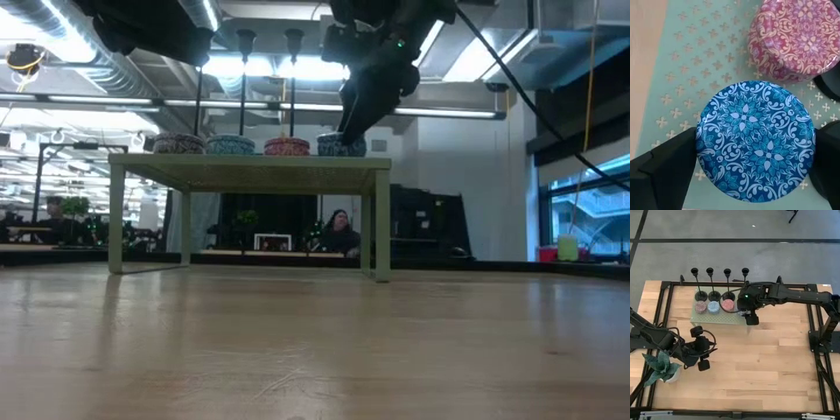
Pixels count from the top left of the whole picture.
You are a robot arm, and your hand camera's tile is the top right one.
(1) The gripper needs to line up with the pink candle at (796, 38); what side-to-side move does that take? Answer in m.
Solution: Right: 0.026 metres.
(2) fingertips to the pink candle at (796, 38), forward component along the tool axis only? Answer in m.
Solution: About 0.025 metres.
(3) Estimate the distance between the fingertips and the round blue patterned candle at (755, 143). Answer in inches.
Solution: About 0.6 inches.
